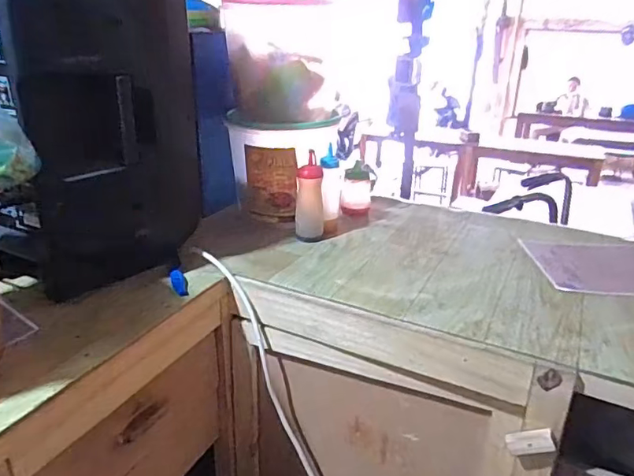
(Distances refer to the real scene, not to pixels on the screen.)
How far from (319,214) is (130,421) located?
1.766ft

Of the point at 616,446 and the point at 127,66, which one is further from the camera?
the point at 616,446

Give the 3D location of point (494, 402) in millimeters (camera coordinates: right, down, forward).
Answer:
(275, 254, 812)

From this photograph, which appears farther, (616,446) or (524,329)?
(616,446)

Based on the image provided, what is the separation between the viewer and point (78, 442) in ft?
2.309

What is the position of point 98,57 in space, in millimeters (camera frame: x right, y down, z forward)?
(-317, -262, 741)

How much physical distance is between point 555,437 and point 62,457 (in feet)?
2.252

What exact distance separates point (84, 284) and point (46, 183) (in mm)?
193

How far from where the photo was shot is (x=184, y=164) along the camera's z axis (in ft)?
3.058

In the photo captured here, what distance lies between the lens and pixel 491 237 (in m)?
1.131

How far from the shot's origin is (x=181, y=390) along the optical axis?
90.8cm

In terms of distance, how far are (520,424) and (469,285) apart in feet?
0.804

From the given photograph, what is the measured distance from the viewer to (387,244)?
1108 mm

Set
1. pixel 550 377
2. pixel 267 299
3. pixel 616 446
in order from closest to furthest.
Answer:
pixel 550 377, pixel 267 299, pixel 616 446

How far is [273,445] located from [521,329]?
1.813 ft

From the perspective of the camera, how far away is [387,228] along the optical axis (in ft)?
3.906

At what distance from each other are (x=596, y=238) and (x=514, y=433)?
56.2cm

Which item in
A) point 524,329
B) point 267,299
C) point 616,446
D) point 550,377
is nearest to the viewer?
point 550,377

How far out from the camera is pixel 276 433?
3.424 feet

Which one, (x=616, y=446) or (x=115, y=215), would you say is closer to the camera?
(x=115, y=215)

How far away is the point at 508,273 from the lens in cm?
99.3

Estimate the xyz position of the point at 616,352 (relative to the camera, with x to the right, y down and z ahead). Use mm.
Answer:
(432, 166, 765)

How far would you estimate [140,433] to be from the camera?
813 mm
